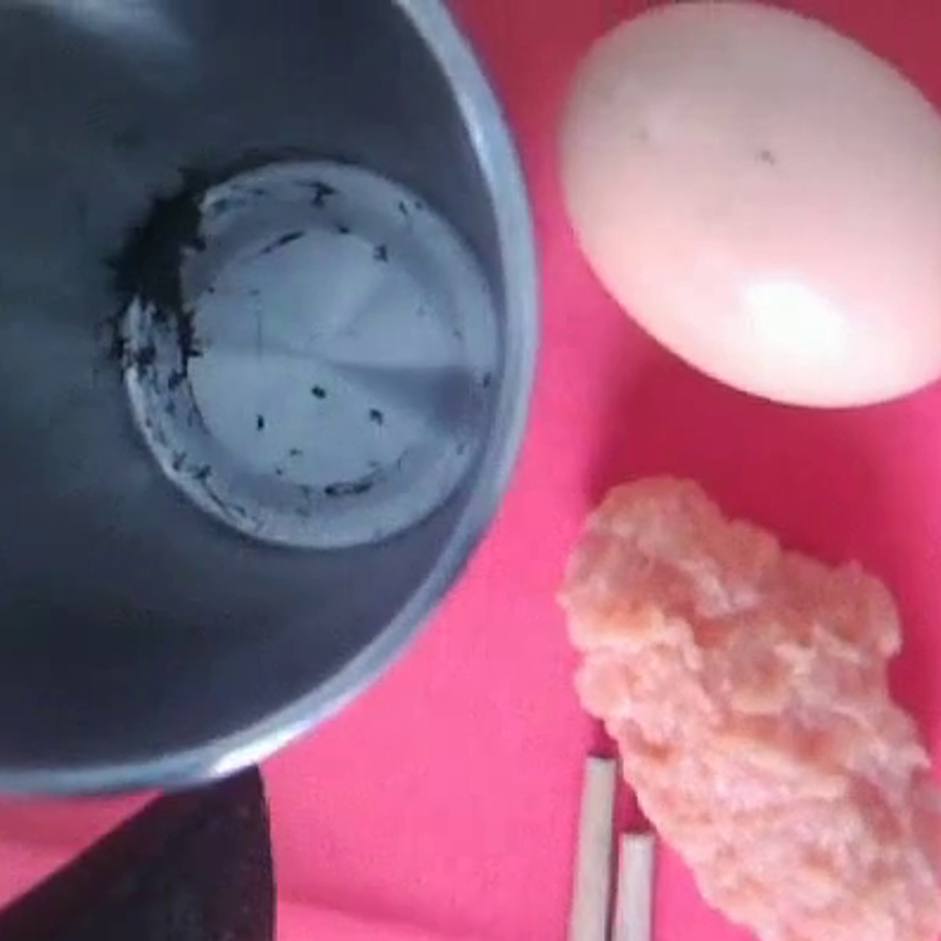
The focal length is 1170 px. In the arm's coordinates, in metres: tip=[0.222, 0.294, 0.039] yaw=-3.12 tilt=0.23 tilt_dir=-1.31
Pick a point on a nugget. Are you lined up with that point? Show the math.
Nugget: at (757, 724)
Where the gripper would land: (636, 747)
Offset right in the picture ≈ 0.015 m
Offset up in the picture ≈ 0.006 m
Picture right, in the arm's axes = (cos(yaw), sin(yaw)) = (cos(-3.12), sin(-3.12)) = (-1.000, -0.022)
Picture up, in the arm's axes = (-sin(yaw), cos(yaw)) = (0.022, -1.000)
Move = offset right × picture right + offset up × picture up = 0.015 × (-1.000, -0.022) + 0.006 × (0.022, -1.000) = (-0.015, -0.006) m
Target = tip + move = (0.222, 0.294) + (-0.015, -0.006) = (0.207, 0.288) m
Length of the move = √((-0.015)² + (-0.006)²) = 0.016 m
Lined up (within 0.02 m)? 0.016 < 0.02, so yes
